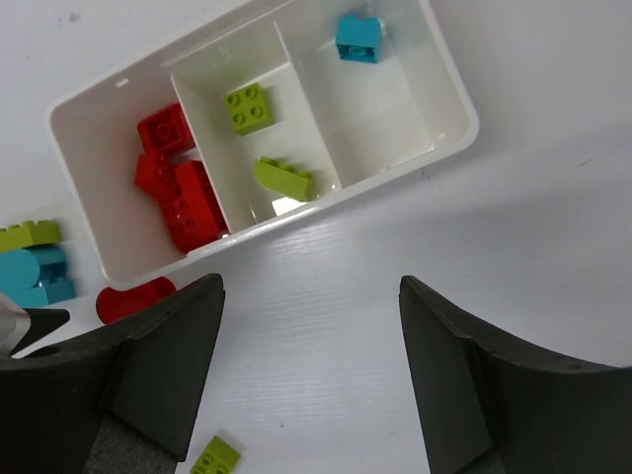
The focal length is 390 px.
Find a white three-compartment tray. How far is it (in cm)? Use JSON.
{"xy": [358, 123], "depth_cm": 32.2}
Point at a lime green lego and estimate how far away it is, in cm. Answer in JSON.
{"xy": [251, 116], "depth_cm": 31.4}
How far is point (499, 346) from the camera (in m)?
0.080
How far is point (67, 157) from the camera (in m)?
0.275
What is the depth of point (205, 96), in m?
0.326
